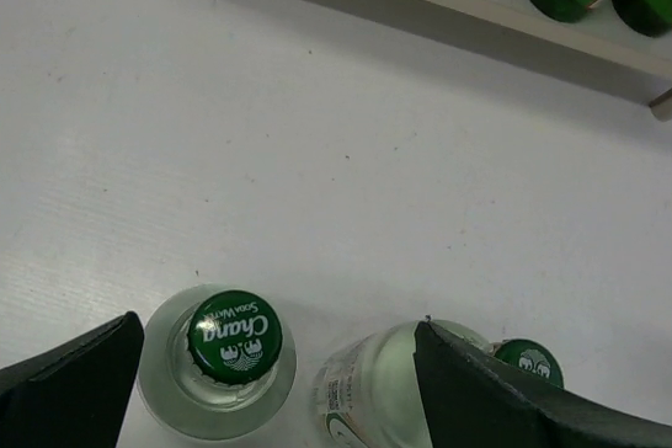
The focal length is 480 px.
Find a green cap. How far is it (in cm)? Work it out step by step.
Pixel: (235, 331)
Edge pixels: (201, 304), (267, 370)
Apparent size = sqrt((267 - 201)^2 + (370 - 304)^2) = 93 px
Real size ≈ 2.6 cm
Distance = focal length * real size / apparent size = 480 * 2.6 / 93 = 13.4 cm
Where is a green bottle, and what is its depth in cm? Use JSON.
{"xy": [654, 3], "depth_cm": 36.0}
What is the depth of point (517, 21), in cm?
36.2
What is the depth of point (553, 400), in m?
0.085
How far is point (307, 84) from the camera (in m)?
0.369
